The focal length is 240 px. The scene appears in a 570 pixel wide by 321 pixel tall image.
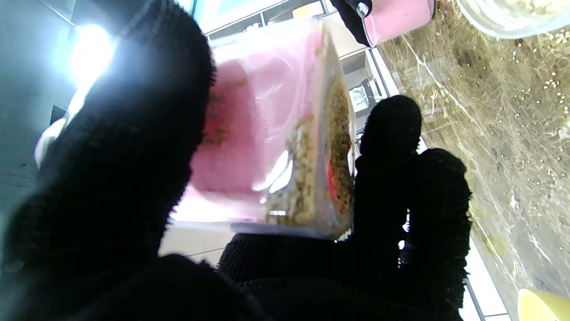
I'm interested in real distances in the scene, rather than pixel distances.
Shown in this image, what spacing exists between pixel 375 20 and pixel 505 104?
181 mm

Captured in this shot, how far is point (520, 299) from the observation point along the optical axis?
0.826 feet

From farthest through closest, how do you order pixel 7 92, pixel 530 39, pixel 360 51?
pixel 7 92 → pixel 360 51 → pixel 530 39

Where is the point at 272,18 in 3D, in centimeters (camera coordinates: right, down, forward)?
(-7.1, -65.7, 109.8)

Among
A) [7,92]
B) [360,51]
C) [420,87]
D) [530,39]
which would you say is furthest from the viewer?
[7,92]

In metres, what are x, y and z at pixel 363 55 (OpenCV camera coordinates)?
(0.259, -0.375, 0.838)

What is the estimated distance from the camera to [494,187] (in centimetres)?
30.7

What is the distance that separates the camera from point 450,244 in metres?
0.097

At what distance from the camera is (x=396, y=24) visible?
31.8 centimetres

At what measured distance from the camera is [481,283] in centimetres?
44.4

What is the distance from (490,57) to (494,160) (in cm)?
12.3

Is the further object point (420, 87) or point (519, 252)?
point (420, 87)

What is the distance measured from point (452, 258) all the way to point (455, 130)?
1.093 ft

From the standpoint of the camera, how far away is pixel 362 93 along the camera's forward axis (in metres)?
0.781

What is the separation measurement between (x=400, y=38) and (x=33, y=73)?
2662 millimetres

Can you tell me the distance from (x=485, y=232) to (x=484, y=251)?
0.048m

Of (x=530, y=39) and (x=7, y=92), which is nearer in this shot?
(x=530, y=39)

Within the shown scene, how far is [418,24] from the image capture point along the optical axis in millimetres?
318

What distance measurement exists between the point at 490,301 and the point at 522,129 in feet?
1.221

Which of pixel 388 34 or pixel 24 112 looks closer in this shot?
pixel 388 34

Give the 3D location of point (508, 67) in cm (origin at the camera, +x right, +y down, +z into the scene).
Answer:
(19.8, -8.8, 21.6)

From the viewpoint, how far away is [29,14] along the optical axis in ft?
6.034

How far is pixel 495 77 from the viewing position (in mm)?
237
